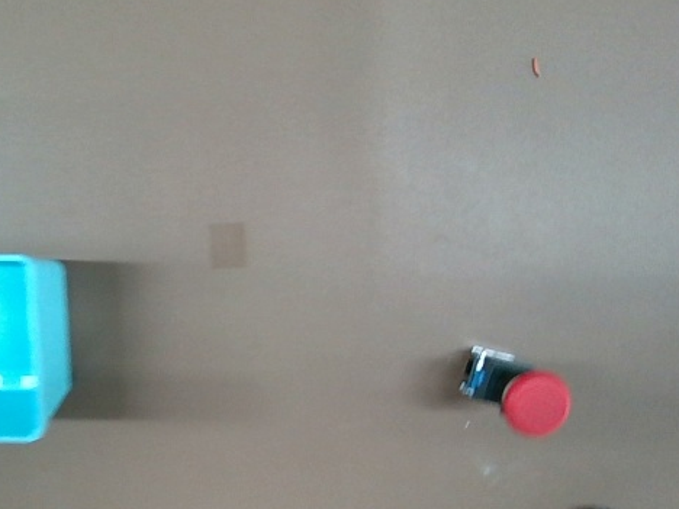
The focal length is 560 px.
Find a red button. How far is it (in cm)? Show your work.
Pixel: (537, 398)
Opposite edges: (502, 403), (569, 403)
Span in pixels = 569 - 502 = 67 px
Real span ~ 4.0 cm
Depth = focal length * real span / span in pixels = 560 * 4.0 / 67 = 33.4 cm
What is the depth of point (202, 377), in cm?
39.8
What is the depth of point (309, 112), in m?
0.364
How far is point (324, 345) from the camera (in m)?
0.394
